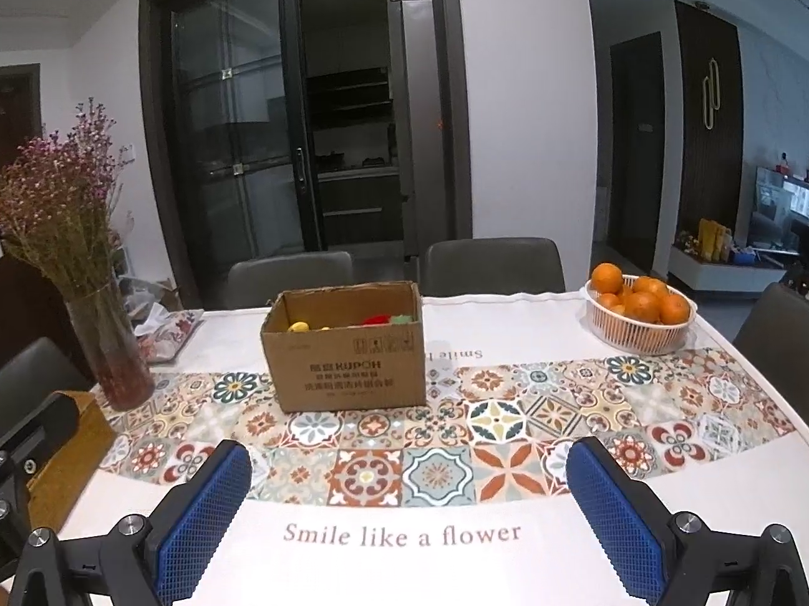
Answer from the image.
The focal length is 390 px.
Question: Calculate the distance from the white basket at pixel x=639, y=331 to the open cardboard box at pixel x=347, y=347.
(1) 21.0 inches
(2) 92.1 inches
(3) 44.0 inches
(4) 10.1 inches
Answer: (1)

Question: Before I do anything, I need to know how wide the open cardboard box is.
(1) 36.9 inches
(2) 18.5 inches
(3) 9.3 inches
(4) 4.6 inches
Answer: (3)

Question: Looking at this photo, what's the depth of the open cardboard box?
(1) 21.0 inches
(2) 33.5 inches
(3) 8.3 inches
(4) 13.2 inches
Answer: (1)

